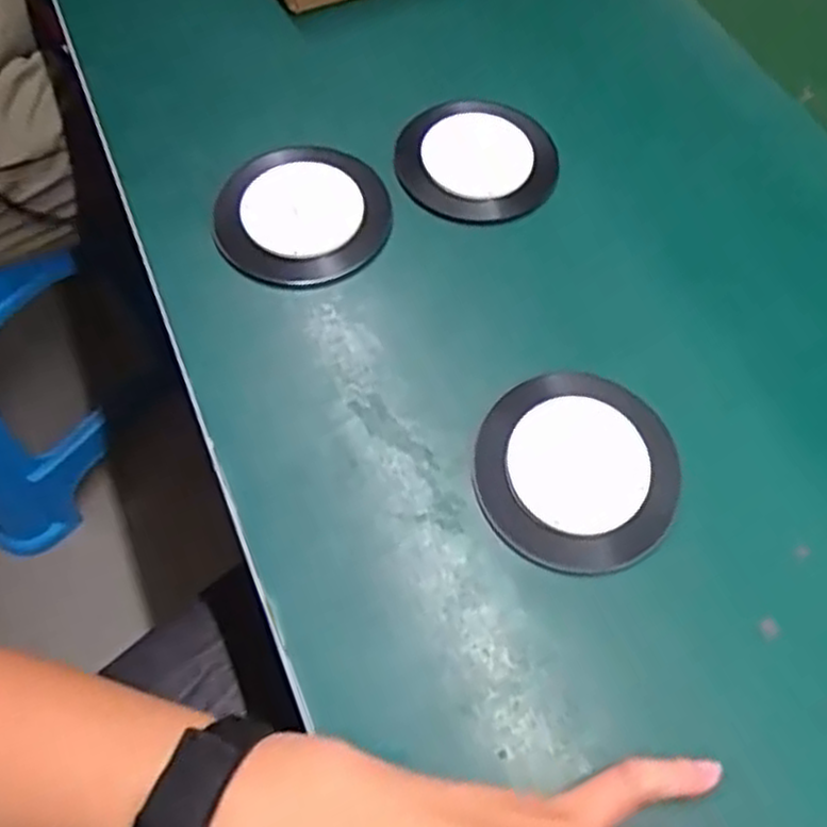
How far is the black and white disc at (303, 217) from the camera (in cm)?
46.9
